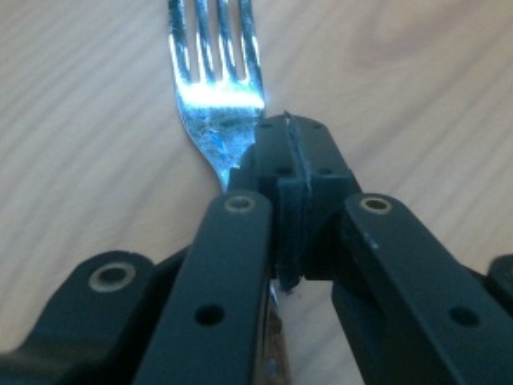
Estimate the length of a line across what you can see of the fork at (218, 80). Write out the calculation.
Real size ≈ 2.3 cm
Endpoints: (176, 86), (259, 76)
Apparent size = √((259 − 176)² + (86 − 76)²) = 84 px
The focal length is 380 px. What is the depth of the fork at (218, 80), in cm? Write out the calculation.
Distance from the camera = focal length × real size ÷ apparent size = 380 × 2.3 ÷ 84 = 10.4 cm
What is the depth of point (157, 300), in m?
0.063
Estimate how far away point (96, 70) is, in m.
0.098
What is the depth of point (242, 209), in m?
0.076
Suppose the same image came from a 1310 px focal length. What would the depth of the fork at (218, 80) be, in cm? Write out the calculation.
Distance from the camera = focal length × real size ÷ apparent size = 1310 × 2.3 ÷ 84 = 35.9 cm
